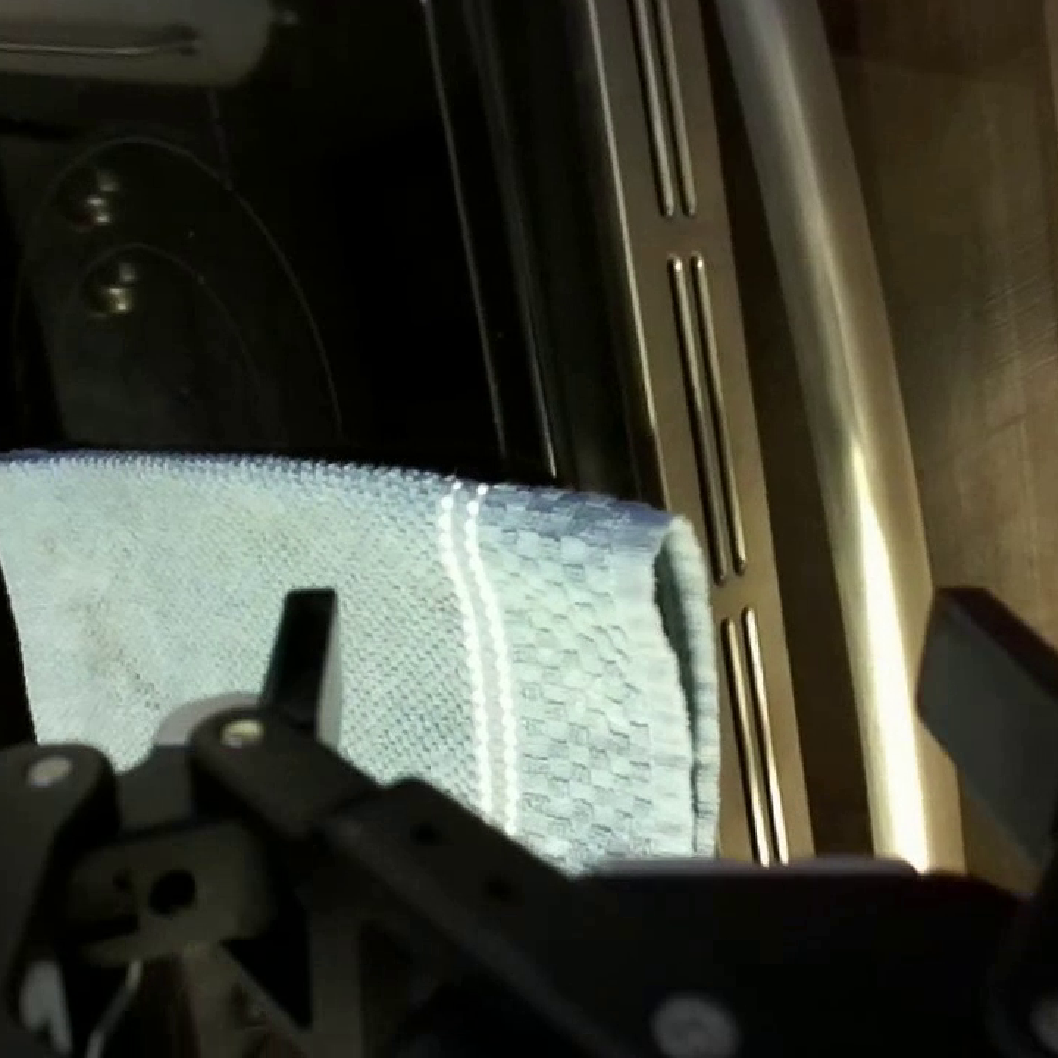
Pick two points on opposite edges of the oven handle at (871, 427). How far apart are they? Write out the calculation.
True size ≈ 2.5 cm
Edges: (812, 438), (904, 421)
Size in the image = √((904 - 812)² + (438 - 421)²) = 94 px
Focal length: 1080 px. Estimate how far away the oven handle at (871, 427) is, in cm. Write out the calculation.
Depth = focal length × true size / size in the image = 1080 × 2.5 / 94 = 28.7 cm
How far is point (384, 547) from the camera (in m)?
0.33
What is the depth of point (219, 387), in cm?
39.8
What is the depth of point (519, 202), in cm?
29.5
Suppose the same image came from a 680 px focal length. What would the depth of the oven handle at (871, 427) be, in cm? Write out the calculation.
Depth = focal length × true size / size in the image = 680 × 2.5 / 94 = 18.1 cm
